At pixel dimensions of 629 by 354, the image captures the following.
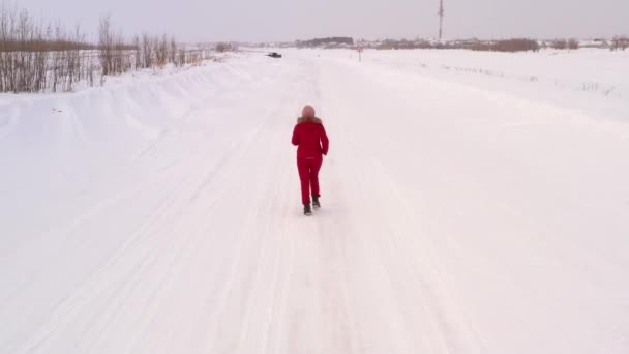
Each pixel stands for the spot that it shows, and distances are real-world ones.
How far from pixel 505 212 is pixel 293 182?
321 centimetres

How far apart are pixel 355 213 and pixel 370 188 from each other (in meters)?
1.14

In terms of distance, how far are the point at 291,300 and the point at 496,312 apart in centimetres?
165

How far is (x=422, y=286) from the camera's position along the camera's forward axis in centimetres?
433

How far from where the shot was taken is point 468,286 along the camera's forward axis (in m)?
4.36

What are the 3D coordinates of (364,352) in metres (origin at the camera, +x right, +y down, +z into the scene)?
(0.35, 1.21, 3.42)

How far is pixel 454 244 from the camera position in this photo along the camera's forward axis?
5305mm

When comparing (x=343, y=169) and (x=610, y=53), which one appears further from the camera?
(x=610, y=53)

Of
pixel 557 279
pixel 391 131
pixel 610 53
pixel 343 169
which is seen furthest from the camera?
pixel 610 53

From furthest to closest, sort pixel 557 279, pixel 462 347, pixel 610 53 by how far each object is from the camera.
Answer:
pixel 610 53 > pixel 557 279 > pixel 462 347

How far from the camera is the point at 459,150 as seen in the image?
1003 centimetres

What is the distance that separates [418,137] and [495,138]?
166 centimetres

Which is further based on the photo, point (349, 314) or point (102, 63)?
point (102, 63)

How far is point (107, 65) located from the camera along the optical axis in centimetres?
1977

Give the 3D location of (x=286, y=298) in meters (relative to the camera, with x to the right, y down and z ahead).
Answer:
(-0.24, 1.02, 4.14)

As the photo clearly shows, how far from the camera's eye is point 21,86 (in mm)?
12258

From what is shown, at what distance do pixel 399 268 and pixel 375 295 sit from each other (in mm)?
617

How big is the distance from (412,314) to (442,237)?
181cm

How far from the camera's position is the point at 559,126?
428 inches

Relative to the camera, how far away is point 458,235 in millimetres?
5590

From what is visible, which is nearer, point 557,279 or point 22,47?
point 557,279

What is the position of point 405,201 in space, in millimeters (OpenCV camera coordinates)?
(1248, 335, 6809)

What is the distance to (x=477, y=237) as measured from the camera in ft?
18.2
